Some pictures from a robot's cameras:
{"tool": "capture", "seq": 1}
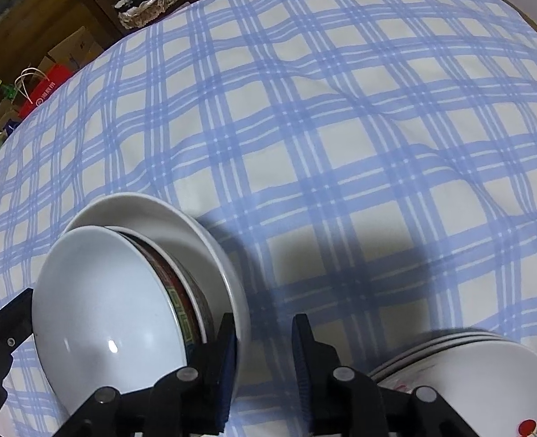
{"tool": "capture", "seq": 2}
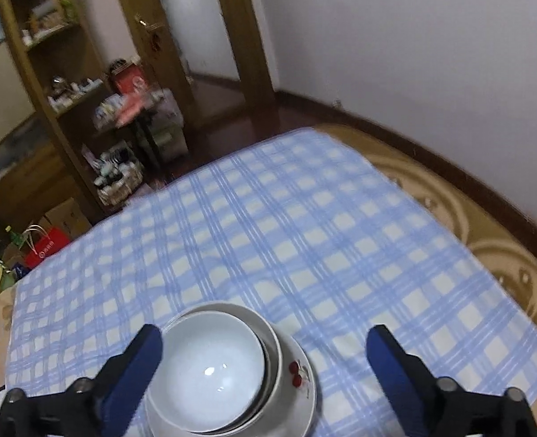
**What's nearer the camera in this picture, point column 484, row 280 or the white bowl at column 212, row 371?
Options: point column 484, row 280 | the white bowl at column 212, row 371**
the white bowl at column 212, row 371

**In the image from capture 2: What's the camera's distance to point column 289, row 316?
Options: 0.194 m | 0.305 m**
0.305 m

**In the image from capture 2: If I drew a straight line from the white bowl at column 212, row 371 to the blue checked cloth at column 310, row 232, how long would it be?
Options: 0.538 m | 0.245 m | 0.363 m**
0.245 m

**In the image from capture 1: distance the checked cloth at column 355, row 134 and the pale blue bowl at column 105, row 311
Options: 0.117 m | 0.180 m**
0.180 m

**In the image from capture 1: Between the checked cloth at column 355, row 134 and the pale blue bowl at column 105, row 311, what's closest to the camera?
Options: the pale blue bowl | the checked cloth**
the pale blue bowl

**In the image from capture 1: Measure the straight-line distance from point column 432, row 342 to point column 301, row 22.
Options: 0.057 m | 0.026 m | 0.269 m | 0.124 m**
0.269 m

